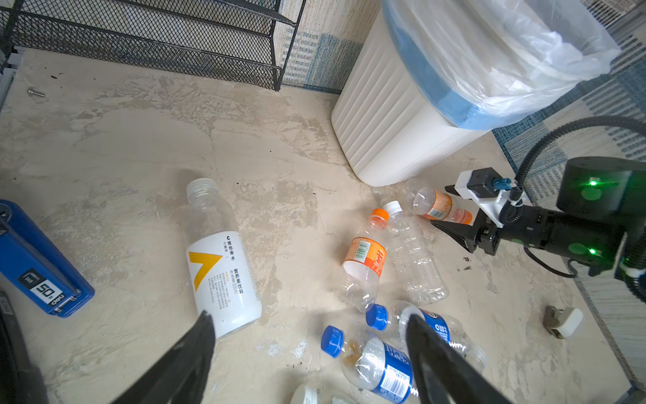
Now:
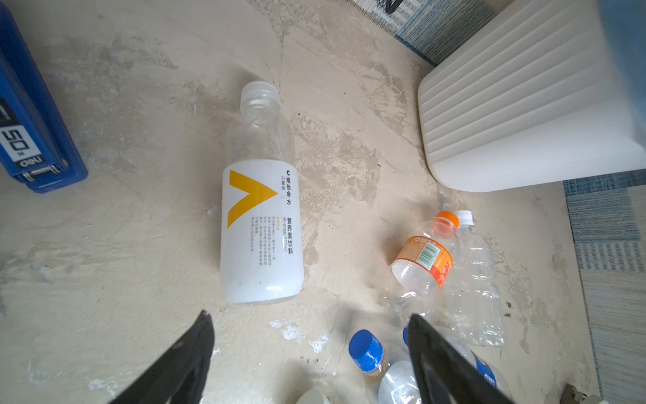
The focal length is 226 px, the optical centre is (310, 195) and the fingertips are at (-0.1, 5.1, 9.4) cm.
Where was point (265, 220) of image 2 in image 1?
[217, 277]
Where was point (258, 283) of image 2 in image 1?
[222, 321]
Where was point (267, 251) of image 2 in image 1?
[223, 297]
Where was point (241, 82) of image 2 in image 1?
[186, 181]
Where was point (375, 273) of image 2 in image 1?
[333, 279]
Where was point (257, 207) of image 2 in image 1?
[210, 271]
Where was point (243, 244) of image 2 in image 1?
[207, 299]
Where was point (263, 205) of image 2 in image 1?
[214, 268]
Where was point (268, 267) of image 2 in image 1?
[227, 308]
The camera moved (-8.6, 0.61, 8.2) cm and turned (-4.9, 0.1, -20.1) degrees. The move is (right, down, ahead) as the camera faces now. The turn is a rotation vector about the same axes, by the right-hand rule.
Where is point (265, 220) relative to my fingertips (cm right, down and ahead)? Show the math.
Same point in image 1: (217, 277)
Lens distortion: small
Without the rotation = (217, 277) rotated by (4.9, -0.1, 20.1) degrees = (200, 220)
Shift in x = 200 - 265 = -65 px
Pixels from centre = 200 - 310 = -110 px
Depth = (focal length · move right - pixels from centre · move ahead) / shift = (226 · (-8.6) - (-110) · 8.2) / (-65) = (-1943.6 - (-902)) / (-65) = -1041.6 / (-65) = 16.0 cm
Right of the camera ≈ -3.2 cm
Down from the camera ≈ 1.6 cm
Offset = (right, down, depth) - fingertips = (-3.2, 1.6, 16.0) - (-0.1, 5.1, 9.4) = (-3.1, -3.5, 6.6) cm
Between the fingers? no
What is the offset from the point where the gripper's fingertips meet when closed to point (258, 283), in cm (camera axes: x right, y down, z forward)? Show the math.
Same point in image 1: (222, 321)
Lens distortion: small
Without the rotation = (222, 321) rotated by (4.9, -0.1, 20.1) degrees = (191, 261)
Shift in x = 191 - 258 = -67 px
Pixels from centre = 191 - 310 = -119 px
Depth = (focal length · move right - pixels from centre · move ahead) / shift = (226 · (-8.6) - (-119) · 8.2) / (-67) = (-1943.6 - (-975.8)) / (-67) = -967.8 / (-67) = 14.4 cm
Right of the camera ≈ -3.3 cm
Down from the camera ≈ 5.2 cm
Offset = (right, down, depth) - fingertips = (-3.3, 5.2, 14.4) - (-0.1, 5.1, 9.4) = (-3.2, 0.1, 5.0) cm
Between the fingers? no
